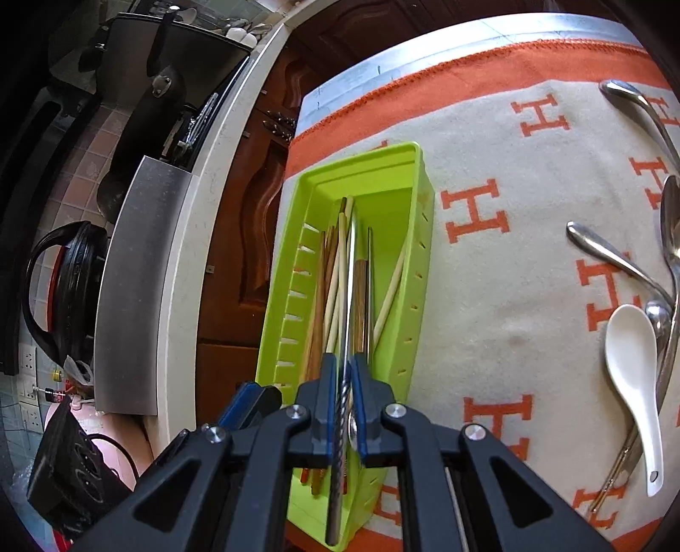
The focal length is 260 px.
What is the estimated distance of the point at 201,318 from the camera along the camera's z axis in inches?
11.45

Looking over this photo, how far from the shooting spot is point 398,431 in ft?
0.23

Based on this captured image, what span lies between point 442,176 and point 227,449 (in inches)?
8.45

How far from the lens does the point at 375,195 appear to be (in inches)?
8.37

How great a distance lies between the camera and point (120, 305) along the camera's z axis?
23.4cm

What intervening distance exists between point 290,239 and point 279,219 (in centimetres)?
10.8

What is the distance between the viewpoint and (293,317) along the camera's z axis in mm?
221

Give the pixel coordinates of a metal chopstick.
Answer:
[349,271]

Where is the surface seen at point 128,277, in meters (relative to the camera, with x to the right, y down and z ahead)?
(-0.266, -0.018, 0.245)

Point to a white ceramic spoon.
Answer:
[633,374]

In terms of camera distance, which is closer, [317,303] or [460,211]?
[460,211]

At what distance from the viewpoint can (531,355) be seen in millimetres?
121

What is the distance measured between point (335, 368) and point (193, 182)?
33.8 cm

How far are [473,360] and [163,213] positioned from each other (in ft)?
1.27

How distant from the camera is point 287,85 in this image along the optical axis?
0.44 m

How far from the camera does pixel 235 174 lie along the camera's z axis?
13.33 inches

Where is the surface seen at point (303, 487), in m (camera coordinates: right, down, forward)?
(-0.036, 0.186, 0.195)

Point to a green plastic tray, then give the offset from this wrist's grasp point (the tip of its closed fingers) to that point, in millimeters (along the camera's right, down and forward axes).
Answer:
(419, 237), offset (47, -70, 23)

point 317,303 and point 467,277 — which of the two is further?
point 317,303

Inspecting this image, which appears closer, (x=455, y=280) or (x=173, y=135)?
(x=455, y=280)
